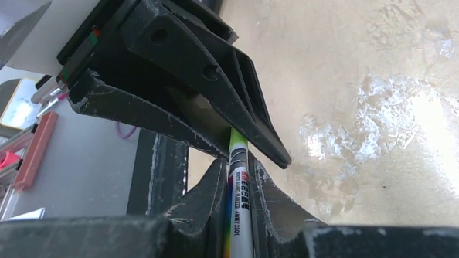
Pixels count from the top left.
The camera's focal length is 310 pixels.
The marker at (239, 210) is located 0.043 meters from the end effector's fingertips.
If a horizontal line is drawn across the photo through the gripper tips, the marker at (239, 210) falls below it.
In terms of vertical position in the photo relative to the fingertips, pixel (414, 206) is further down.
